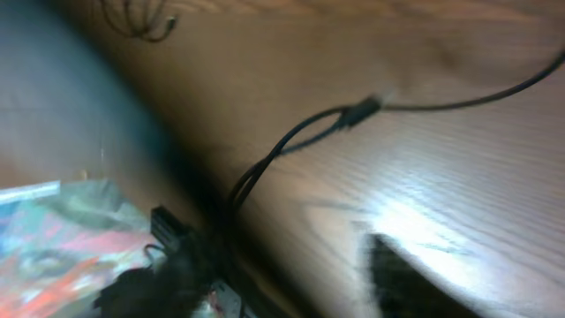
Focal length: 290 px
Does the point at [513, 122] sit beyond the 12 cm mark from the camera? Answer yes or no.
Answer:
Yes.
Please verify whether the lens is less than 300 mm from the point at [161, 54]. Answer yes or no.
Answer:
No.
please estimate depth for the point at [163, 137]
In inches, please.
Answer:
22.0 in.
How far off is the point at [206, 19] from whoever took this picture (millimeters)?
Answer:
425 mm.
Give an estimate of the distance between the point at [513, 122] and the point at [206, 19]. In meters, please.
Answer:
0.398 m.
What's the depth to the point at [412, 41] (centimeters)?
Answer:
24.5 cm.
